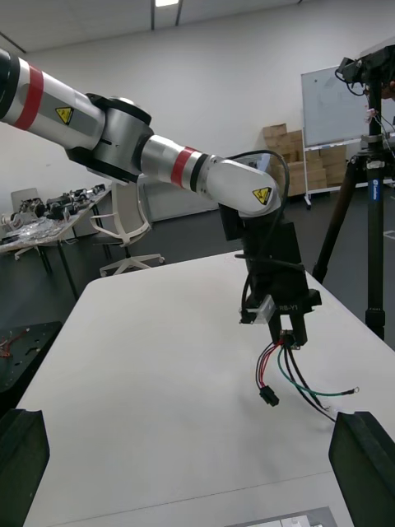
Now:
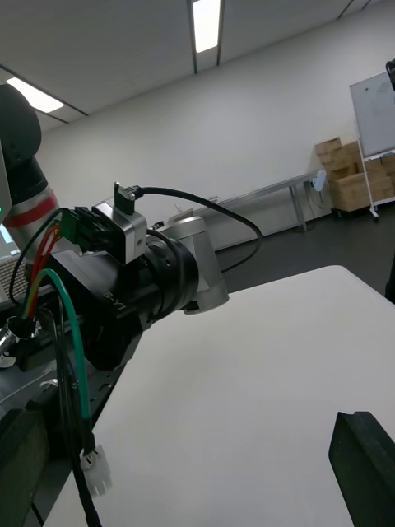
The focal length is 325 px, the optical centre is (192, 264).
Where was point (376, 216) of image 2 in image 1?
[309, 204]
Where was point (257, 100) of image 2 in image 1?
[212, 71]
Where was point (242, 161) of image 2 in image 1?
[191, 133]
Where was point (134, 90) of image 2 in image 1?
[82, 35]
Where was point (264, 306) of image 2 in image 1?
[205, 278]
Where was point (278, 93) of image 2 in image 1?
[234, 68]
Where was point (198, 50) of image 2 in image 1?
[158, 4]
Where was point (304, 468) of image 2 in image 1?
[236, 422]
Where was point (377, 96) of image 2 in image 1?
[324, 90]
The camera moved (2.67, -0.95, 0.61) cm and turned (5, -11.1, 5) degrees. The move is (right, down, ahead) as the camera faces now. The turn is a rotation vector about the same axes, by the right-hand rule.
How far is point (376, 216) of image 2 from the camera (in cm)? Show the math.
In image 1: (309, 204)
Lens distortion: small
Corrected for the turn = (309, 204) rotated by (-5, 11.1, -5) degrees = (379, 215)
Disparity in x = 379 - 376 = 3 px, too small to triangulate
Depth by eye ≈ 422.5 cm
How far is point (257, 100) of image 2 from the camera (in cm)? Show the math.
In image 1: (212, 71)
Lens distortion: small
Corrected for the turn = (212, 71) rotated by (-5, 11.1, -5) degrees = (259, 100)
Disparity in x = 259 - 257 = 2 px, too small to triangulate
Depth by eye ≈ 477.2 cm
